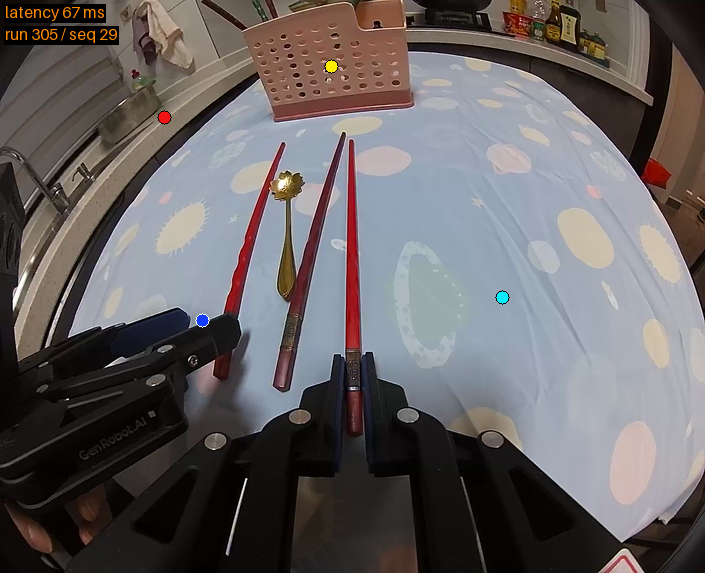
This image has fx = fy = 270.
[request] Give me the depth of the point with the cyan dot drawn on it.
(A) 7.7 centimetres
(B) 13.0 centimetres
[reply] B
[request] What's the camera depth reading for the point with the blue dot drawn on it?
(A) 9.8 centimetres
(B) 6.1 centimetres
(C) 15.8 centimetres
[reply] C
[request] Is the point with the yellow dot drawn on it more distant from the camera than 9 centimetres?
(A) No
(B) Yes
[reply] B
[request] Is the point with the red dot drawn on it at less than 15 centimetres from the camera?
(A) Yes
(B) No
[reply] B
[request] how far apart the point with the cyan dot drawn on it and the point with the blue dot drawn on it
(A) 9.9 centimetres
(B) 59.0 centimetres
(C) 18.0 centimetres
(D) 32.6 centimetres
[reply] C
